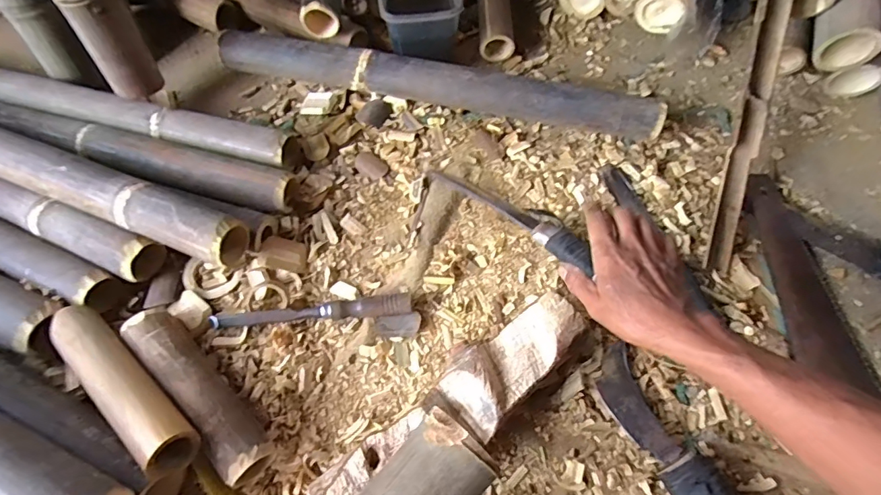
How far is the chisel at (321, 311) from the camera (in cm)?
56.8
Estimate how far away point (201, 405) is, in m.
0.49
